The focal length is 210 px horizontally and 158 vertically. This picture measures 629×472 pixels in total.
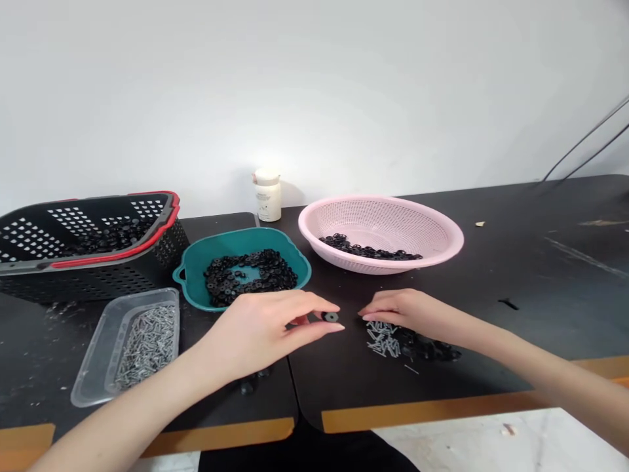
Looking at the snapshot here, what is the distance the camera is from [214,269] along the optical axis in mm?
405

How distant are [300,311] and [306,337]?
0.119 ft

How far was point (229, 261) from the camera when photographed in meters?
0.431

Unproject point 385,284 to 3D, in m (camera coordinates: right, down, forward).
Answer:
(0.130, 0.124, 0.456)

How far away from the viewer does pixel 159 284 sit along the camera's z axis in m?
0.321

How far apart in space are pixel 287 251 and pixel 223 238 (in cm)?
14.3

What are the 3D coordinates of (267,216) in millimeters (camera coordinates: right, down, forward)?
(-131, -73, 568)

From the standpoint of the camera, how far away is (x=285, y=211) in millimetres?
611

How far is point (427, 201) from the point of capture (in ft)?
2.617

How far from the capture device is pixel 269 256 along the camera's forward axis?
0.441 m

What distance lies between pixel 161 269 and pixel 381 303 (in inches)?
14.17

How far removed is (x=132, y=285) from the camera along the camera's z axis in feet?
1.000

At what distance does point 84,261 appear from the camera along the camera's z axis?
0.207 m

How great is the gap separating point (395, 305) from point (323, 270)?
0.159 m

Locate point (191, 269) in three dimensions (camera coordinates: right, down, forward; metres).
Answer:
(-0.225, 0.084, 0.346)

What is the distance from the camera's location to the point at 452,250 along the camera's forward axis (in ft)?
1.355

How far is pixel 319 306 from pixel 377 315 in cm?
19.2
